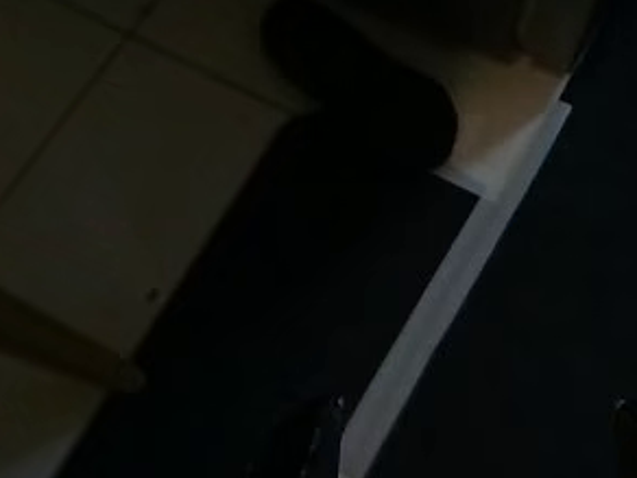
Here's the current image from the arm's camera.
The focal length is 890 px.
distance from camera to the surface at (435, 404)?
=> Looks like 70.8 cm.
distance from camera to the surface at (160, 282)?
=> Looks like 77.3 cm.
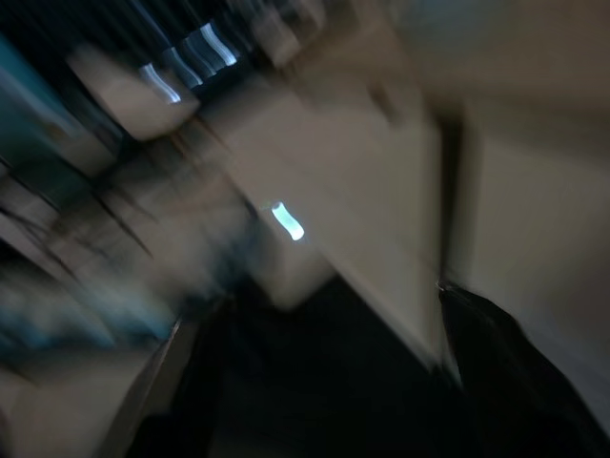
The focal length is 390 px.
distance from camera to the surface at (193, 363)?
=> Looks like 7.8 cm.
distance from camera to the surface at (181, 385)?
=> Looks like 7.3 cm.
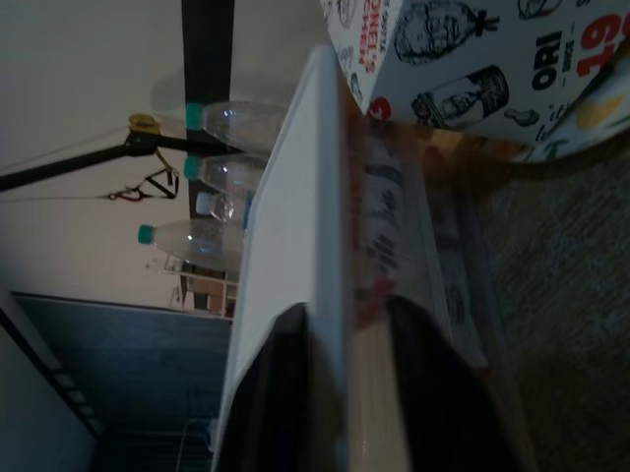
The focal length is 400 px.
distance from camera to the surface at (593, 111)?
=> Looks like 15.4 cm.
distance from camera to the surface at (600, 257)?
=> Looks like 15.2 cm.
